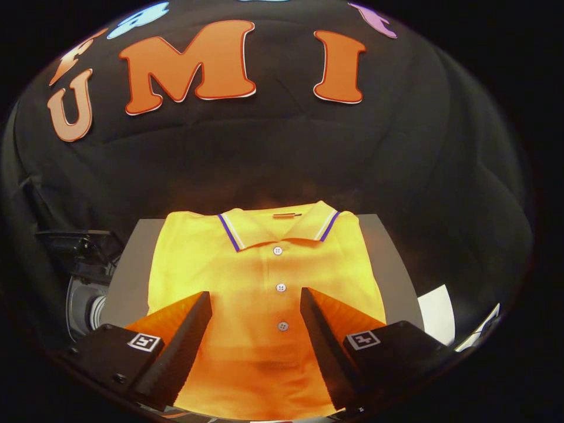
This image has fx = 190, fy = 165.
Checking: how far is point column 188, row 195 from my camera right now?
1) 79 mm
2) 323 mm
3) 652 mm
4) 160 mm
3)
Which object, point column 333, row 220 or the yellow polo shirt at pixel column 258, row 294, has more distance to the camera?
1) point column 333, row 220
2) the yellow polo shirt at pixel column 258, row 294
1)
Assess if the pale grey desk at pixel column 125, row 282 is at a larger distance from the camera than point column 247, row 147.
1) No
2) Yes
1)
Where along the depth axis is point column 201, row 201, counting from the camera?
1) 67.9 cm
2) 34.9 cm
1)
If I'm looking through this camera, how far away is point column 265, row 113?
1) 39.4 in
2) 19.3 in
2)
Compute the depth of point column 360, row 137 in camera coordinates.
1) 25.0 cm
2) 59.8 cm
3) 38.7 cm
2)
